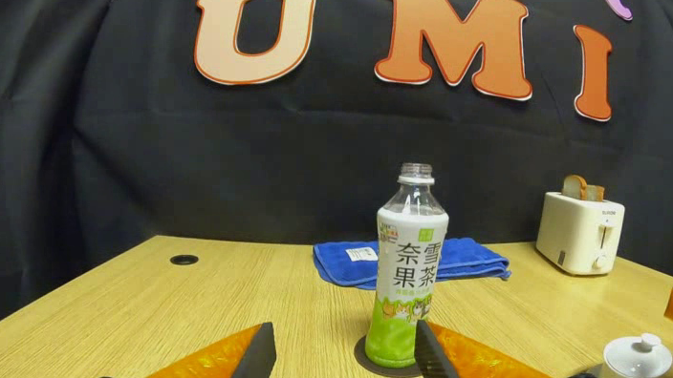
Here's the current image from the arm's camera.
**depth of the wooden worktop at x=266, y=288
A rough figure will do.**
44 cm.

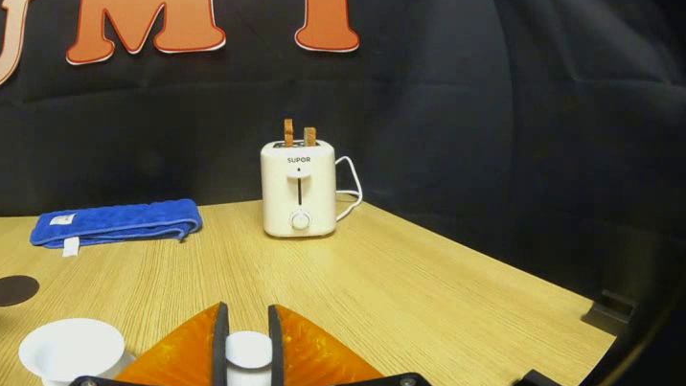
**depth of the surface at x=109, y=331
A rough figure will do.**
16 cm.

